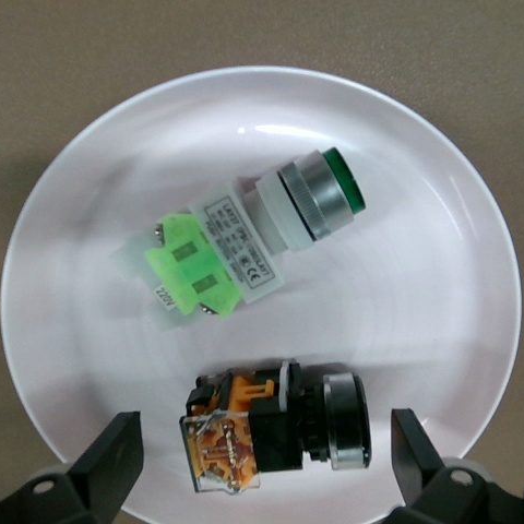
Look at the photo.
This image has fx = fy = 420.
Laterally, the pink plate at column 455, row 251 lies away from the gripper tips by 7.1 cm right.
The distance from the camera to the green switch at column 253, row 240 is 12.9 cm.
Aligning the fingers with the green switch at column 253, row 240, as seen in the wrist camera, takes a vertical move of 7.0 cm up.
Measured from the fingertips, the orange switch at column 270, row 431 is 1.6 cm away.
